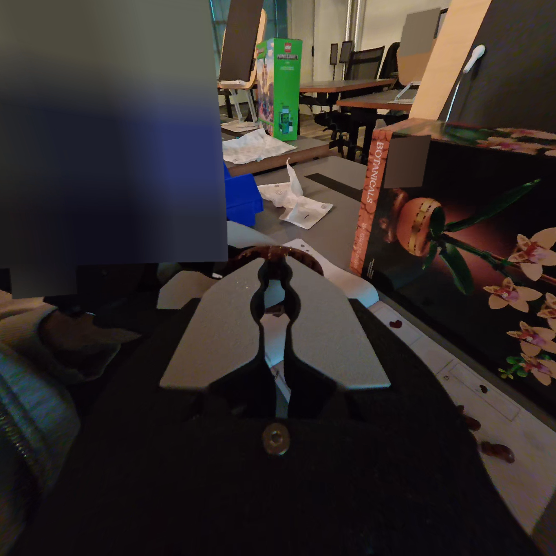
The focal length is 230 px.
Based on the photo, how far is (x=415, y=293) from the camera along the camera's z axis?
278mm

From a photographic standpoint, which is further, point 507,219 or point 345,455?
point 507,219

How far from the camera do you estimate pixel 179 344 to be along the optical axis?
7.5 cm

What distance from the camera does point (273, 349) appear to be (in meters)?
0.269

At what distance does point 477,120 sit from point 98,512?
398 mm

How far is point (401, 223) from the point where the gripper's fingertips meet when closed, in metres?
0.185

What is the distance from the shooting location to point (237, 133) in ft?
3.359

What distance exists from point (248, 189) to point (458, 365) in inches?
15.27

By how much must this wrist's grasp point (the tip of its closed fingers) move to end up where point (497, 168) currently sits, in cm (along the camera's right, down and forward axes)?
(16.2, -7.1, 2.8)

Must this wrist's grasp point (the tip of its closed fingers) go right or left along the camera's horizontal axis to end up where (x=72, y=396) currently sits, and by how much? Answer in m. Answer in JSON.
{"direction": "left", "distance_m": 0.207}

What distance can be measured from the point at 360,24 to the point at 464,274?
6352 mm

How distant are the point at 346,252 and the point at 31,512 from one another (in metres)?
0.414

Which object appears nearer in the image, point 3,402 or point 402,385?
point 402,385

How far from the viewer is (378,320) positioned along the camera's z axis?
84 mm

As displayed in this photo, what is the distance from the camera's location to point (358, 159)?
105.59 inches

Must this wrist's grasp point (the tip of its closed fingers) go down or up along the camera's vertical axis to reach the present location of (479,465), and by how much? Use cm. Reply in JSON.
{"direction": "down", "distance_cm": 5.0}

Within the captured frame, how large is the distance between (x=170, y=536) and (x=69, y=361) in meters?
0.212

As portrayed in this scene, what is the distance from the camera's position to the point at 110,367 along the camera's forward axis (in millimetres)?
253

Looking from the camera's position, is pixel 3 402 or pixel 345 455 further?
pixel 3 402

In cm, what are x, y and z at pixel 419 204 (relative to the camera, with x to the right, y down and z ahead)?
(14.0, -7.3, 23.1)

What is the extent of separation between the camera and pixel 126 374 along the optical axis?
0.066 metres

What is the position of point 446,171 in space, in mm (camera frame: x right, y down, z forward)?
(144, -92, 200)

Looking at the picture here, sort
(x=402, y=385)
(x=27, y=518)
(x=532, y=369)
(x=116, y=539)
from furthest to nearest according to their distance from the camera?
(x=532, y=369) → (x=27, y=518) → (x=402, y=385) → (x=116, y=539)

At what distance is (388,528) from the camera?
0.038 meters

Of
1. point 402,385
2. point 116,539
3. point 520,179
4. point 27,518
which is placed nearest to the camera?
point 116,539

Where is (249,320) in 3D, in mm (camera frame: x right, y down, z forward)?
(-10, 15, 83)

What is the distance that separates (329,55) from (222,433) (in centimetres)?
660.1
